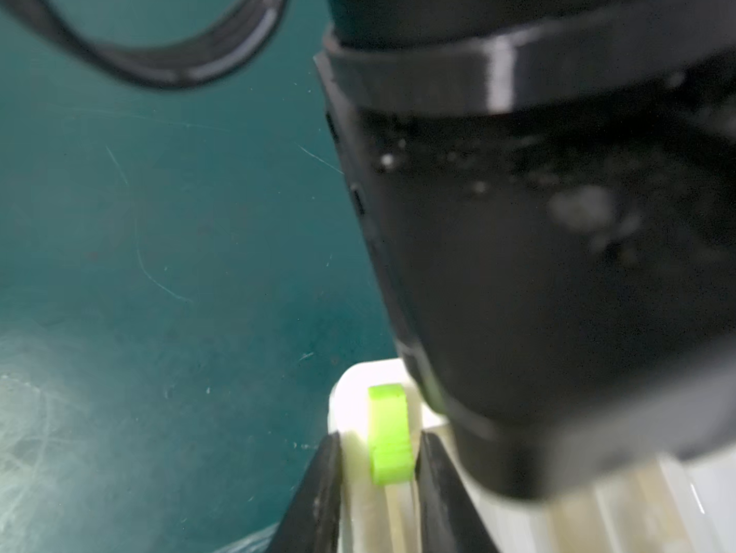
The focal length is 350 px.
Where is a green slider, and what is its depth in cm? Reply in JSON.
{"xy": [386, 433], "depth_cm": 9.5}
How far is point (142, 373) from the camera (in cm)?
16.6
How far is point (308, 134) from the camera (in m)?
0.255
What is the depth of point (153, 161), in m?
0.216
